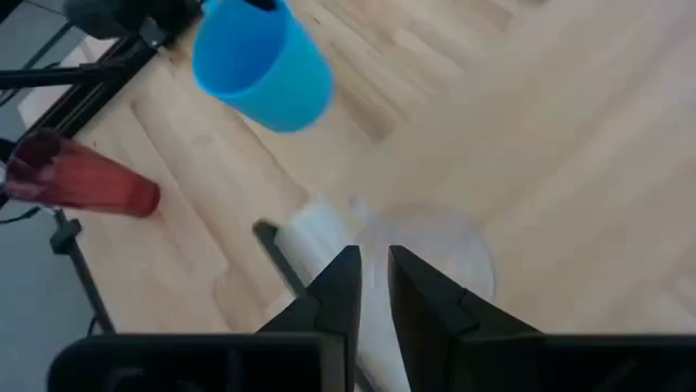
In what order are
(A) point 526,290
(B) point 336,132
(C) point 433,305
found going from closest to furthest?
(C) point 433,305 → (A) point 526,290 → (B) point 336,132

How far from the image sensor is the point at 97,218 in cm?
56.7

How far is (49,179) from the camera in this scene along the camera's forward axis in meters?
0.398

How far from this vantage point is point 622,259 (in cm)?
21.9

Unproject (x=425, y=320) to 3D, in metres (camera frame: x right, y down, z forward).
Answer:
(0.017, 0.025, 0.074)

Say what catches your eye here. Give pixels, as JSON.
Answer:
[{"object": "clear cup", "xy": [430, 245]}]

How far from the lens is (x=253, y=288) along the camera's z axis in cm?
45.2

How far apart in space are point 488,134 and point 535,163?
0.039 metres

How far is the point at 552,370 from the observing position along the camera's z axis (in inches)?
1.46

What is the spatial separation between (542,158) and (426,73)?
0.252 m

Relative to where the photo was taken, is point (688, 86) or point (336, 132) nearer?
point (688, 86)

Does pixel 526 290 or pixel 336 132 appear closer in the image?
pixel 526 290

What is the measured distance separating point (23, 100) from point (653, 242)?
1.000 m

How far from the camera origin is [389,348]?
242 mm

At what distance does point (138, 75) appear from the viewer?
24.77 inches

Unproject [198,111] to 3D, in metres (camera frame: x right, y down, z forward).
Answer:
(-0.236, -0.141, 0.561)

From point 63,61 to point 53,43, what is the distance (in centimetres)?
7.1

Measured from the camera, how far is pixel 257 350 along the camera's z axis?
35 millimetres
